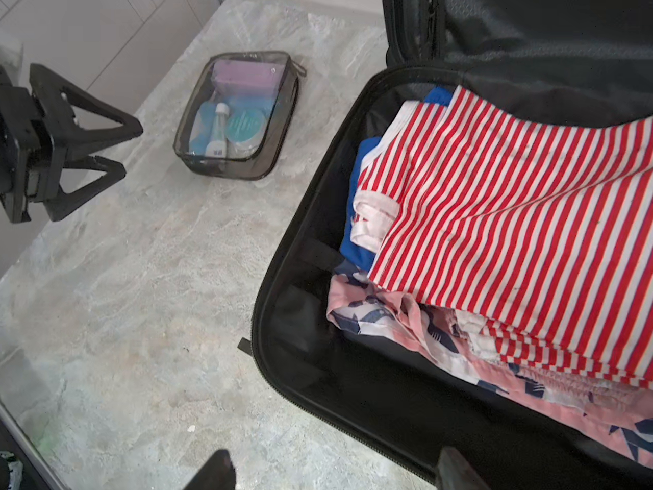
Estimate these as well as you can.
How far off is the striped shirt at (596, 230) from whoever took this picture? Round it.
0.25 metres
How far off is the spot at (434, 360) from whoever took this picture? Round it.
0.29 metres
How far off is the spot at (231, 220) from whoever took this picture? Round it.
0.48 metres
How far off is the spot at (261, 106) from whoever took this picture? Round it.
0.51 metres
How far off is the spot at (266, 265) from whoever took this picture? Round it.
0.44 metres
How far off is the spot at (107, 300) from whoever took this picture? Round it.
0.48 metres
